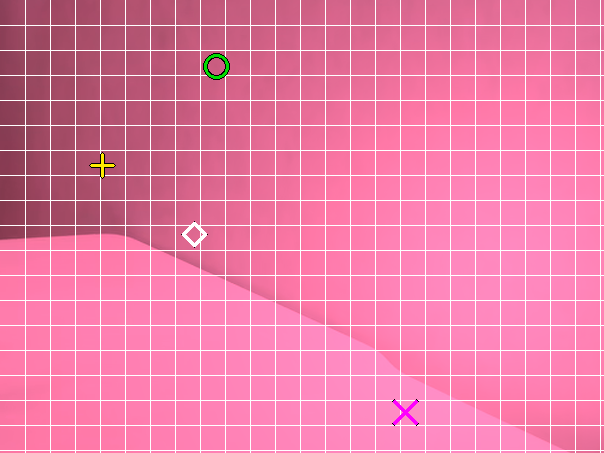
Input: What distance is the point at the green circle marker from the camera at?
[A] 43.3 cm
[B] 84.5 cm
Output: [B]
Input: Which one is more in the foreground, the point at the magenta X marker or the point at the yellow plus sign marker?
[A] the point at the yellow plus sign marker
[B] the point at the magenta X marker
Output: [B]
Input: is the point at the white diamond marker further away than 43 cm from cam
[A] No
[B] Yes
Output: [B]
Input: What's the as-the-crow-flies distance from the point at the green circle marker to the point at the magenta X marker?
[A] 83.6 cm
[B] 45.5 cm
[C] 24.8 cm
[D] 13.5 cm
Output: [B]
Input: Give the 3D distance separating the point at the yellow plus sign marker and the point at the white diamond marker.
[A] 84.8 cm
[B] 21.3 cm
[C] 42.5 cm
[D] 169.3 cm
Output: [B]
